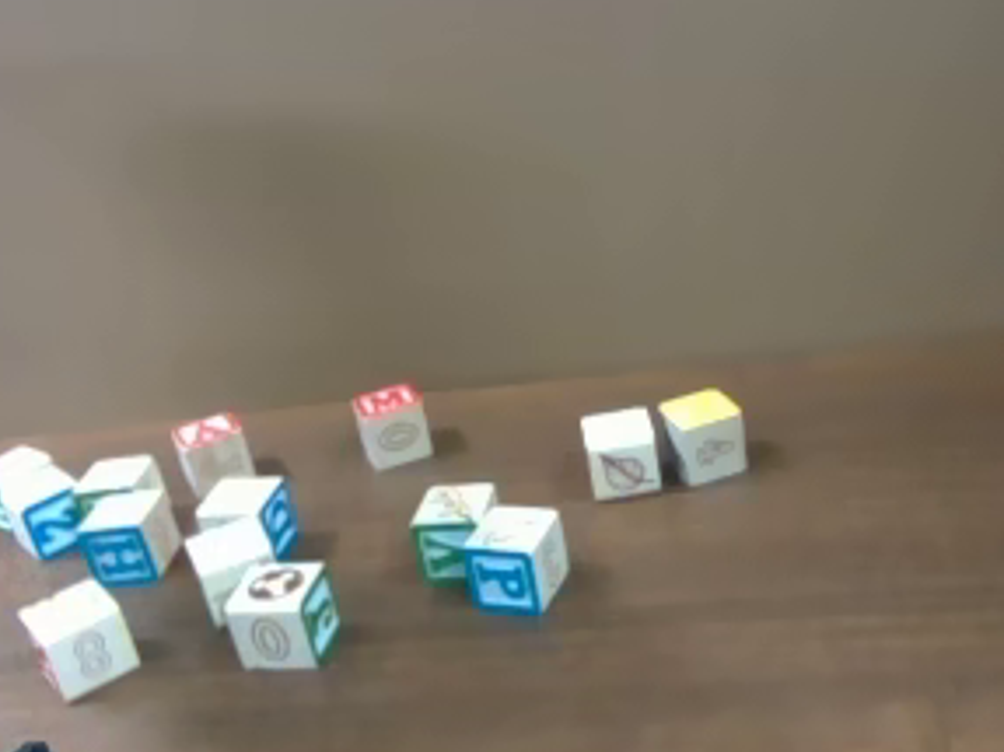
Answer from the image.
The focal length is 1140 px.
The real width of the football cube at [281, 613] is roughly 4.1 centimetres.
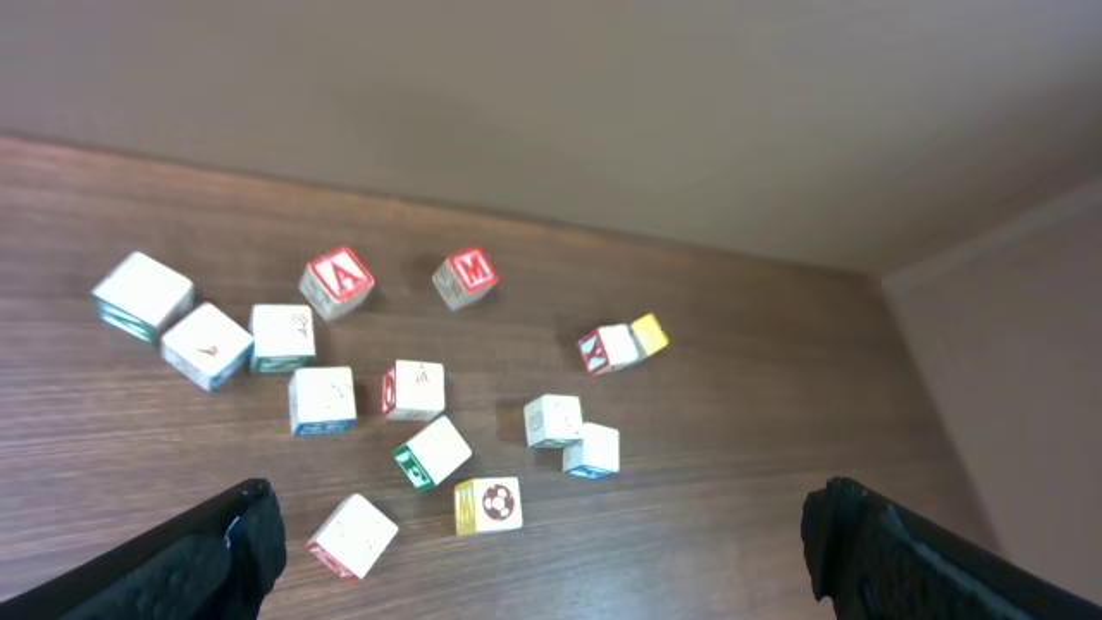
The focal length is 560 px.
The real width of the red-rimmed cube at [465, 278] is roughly 4.1 centimetres.
